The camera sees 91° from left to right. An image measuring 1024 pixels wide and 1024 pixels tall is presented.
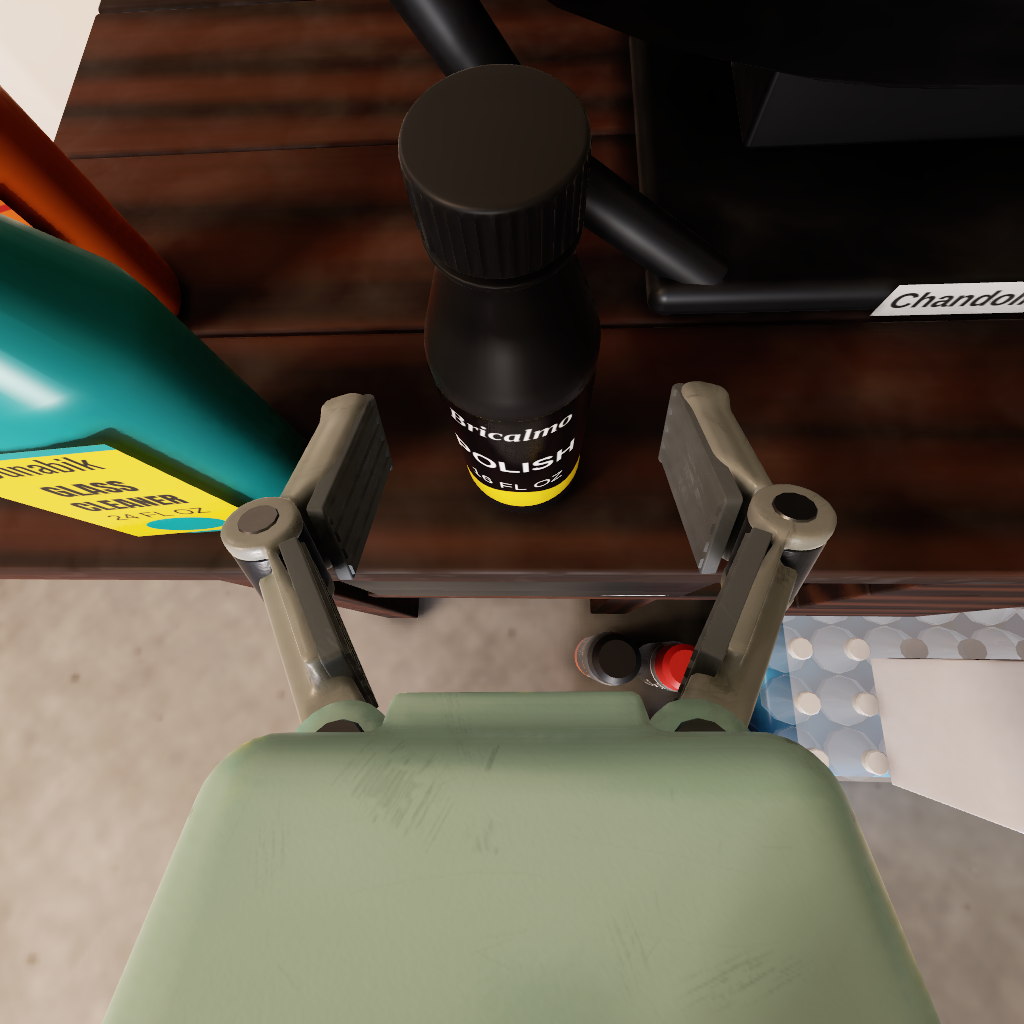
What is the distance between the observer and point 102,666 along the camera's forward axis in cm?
87.7

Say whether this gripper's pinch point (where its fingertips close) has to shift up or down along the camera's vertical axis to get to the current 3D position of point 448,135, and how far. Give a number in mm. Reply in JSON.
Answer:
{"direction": "up", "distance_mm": 46}

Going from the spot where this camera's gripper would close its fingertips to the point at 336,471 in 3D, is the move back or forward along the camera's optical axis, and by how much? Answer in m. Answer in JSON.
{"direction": "back", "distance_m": 0.024}

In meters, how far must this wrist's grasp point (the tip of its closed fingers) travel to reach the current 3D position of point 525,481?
0.053

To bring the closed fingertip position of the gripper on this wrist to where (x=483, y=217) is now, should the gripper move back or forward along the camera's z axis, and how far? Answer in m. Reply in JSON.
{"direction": "back", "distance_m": 0.051}

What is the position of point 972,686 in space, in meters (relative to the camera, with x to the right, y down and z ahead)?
(0.429, 0.162, 0.469)

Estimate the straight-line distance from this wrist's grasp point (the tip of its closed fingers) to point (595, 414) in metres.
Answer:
0.120

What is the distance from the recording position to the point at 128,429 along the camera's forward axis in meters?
0.143

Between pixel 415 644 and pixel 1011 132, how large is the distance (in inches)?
33.15

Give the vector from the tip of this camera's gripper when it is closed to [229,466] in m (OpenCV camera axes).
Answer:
(-0.105, 0.002, 0.047)

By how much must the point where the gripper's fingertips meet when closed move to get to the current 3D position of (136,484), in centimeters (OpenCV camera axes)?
(-12.7, 1.0, 3.2)

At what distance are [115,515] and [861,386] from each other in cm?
33.1

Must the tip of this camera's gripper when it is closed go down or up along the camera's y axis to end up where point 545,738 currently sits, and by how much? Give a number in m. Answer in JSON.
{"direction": "down", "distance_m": 0.044}

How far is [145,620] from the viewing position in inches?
35.21

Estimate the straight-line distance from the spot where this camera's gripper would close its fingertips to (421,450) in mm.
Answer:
121

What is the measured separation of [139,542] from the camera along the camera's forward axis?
24.1 centimetres

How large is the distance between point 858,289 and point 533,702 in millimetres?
269

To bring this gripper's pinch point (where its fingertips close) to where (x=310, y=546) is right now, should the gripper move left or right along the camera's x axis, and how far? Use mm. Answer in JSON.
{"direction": "left", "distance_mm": 45}

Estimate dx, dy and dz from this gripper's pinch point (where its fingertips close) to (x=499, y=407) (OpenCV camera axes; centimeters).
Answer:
(-0.6, -0.9, -0.2)

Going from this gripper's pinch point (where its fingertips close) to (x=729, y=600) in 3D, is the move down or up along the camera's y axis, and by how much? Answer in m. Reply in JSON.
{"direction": "down", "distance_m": 0.033}
